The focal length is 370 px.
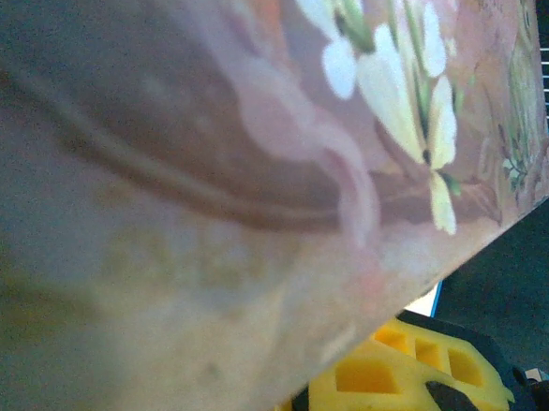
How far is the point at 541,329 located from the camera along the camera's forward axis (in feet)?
1.762

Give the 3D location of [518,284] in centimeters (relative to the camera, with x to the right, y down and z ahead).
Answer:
(37.8, 12.2, 55.3)

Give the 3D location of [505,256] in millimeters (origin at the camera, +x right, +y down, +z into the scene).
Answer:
(363, 81, 562)

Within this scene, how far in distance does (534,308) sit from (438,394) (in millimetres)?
621

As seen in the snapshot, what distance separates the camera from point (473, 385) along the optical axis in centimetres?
10.6

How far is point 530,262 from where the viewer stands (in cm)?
54.0

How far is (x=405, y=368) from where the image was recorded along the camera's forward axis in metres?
0.065

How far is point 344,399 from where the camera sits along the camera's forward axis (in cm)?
5.7

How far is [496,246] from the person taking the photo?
57.0 centimetres

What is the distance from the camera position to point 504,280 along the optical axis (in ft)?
1.856

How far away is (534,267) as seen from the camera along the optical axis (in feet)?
1.763

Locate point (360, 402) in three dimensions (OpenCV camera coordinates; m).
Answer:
(0.014, 0.031, 0.057)

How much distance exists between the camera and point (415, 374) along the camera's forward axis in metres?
0.063

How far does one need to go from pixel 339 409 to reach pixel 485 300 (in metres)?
0.640
